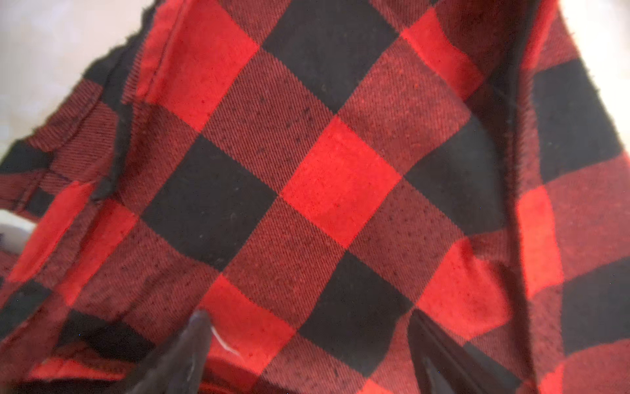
Q1. Kindly provide the distance between point x=324, y=97 and point x=394, y=335. Measure in cm. Digits only.
A1. 9.9

Q2. Kindly provide the distance between point x=492, y=322 and point x=171, y=269. Measure in cm. Digits only.
A2. 14.2

Q3. Kindly provide the distance between point x=80, y=321 and point x=124, y=106. Measure in cm. Digits only.
A3. 7.7

Q4. depth from camera for point x=394, y=335
Measure in cm. Digits only.
A4. 9.7

Q5. Estimate how far from the lens point x=171, y=269 is. Measure in cm. Digits only.
A5. 8.5

Q6. what is distance of point x=80, y=321 to the camera
Measure in cm. Digits only.
A6. 8.3

Q7. Depth of point x=124, y=106 from the viewer (cm)? Digits only.
A7. 7.6

Q8. I'm trying to figure out if point x=297, y=13 or point x=492, y=322 is closer to the camera. Which?
A8. point x=297, y=13

